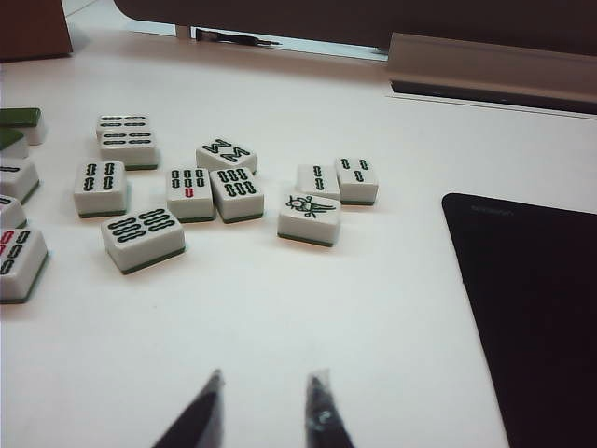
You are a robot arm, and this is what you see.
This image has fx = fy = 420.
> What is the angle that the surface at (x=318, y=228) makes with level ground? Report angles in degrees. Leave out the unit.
83
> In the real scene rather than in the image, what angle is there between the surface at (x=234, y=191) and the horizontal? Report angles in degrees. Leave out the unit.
1
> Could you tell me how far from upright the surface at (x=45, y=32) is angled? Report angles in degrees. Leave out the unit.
3
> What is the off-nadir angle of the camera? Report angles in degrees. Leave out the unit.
52
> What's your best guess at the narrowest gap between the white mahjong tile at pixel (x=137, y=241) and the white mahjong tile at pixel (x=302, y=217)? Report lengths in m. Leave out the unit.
0.07
